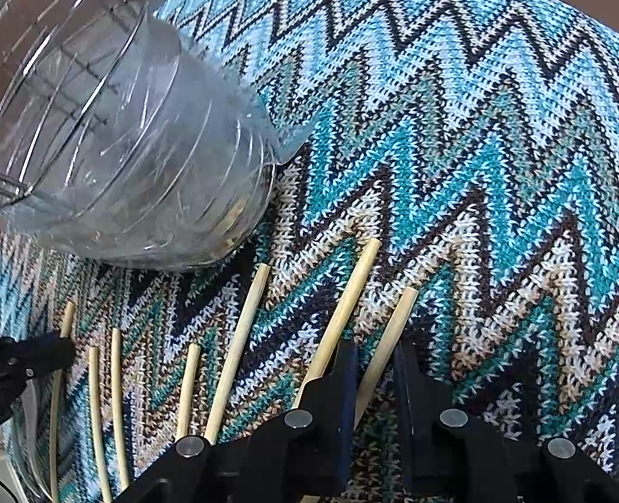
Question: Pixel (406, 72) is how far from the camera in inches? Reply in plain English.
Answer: Somewhere near 5.9 inches.

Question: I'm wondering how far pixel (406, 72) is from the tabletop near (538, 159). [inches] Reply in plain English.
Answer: Straight line: 3.0 inches.

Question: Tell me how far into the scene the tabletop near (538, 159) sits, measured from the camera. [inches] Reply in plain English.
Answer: Maybe 4.6 inches.

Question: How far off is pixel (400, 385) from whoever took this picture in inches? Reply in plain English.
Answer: Looks like 3.5 inches.

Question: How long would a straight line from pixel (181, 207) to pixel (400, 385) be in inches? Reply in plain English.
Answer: Around 3.5 inches.

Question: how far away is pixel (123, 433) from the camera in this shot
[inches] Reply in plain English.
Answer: Somewhere near 6.0 inches.

